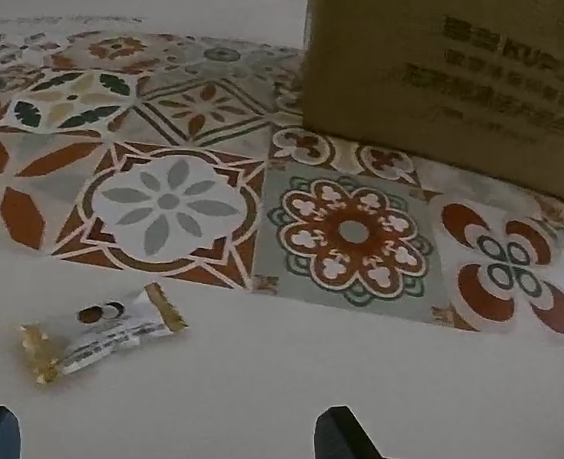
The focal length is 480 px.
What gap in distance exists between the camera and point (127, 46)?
0.369 metres

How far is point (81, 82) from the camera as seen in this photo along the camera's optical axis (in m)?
0.310

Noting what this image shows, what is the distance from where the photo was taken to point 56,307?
16.7 cm

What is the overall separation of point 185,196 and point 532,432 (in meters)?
0.190

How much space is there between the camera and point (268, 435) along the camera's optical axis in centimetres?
14.6

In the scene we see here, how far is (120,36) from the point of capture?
388 millimetres

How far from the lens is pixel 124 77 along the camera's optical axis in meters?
0.321

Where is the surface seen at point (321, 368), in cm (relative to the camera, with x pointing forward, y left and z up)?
(16.9, -1.5, -5.0)

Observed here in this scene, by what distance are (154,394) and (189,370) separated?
15 mm

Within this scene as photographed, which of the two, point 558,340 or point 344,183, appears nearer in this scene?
point 558,340

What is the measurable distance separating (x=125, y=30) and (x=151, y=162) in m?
0.225

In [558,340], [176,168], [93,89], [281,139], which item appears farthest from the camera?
[93,89]

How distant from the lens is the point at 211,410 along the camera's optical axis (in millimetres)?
149

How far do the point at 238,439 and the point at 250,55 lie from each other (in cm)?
31.5

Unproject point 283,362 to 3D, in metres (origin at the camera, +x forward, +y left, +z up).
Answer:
(0.168, -0.002, -0.048)

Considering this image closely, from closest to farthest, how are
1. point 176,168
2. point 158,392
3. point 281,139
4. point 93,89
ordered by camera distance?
1. point 158,392
2. point 176,168
3. point 281,139
4. point 93,89

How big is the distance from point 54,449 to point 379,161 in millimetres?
231

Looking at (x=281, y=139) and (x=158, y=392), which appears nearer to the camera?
(x=158, y=392)

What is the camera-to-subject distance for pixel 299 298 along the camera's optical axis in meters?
0.192

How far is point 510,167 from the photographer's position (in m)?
0.287

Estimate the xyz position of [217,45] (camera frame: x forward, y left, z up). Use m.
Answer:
(0.385, 0.048, 0.157)

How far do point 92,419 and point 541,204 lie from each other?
0.961 feet

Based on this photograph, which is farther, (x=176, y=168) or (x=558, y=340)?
(x=176, y=168)
